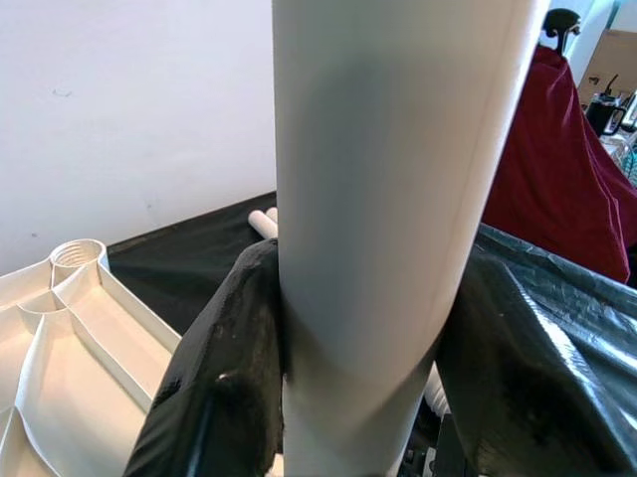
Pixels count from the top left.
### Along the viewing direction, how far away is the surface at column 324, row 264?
The surface at column 324, row 264 sits about 0.062 metres away.

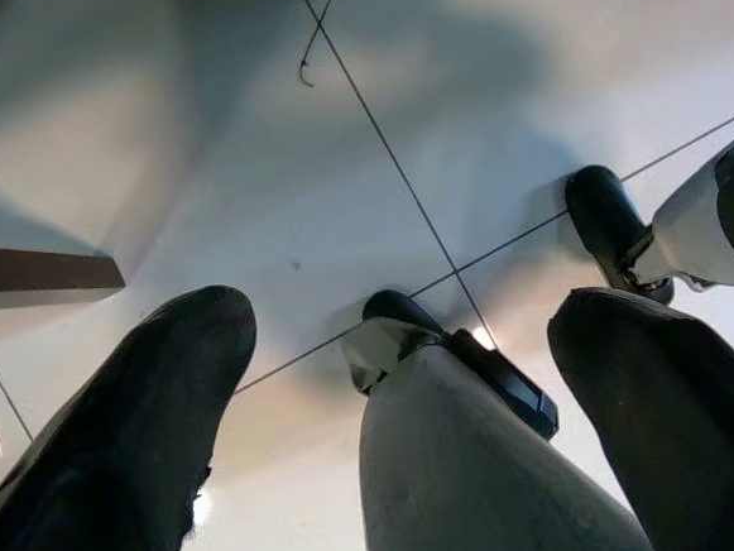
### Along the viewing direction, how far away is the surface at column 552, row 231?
The surface at column 552, row 231 sits about 0.619 metres away.

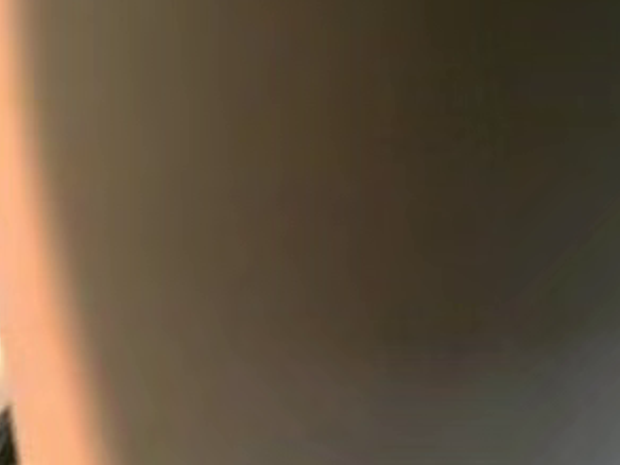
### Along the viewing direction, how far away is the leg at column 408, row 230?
The leg at column 408, row 230 sits about 0.050 metres away.

